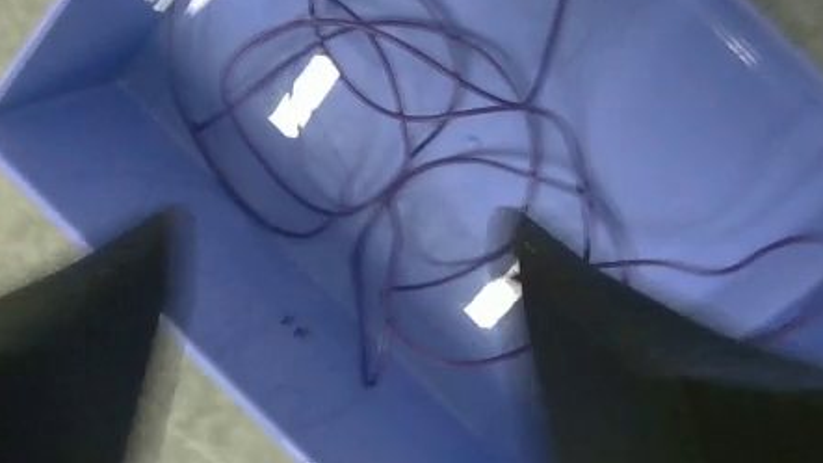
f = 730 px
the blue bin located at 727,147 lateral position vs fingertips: Right by 0.117 m.
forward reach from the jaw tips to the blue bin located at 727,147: 0.062 m.
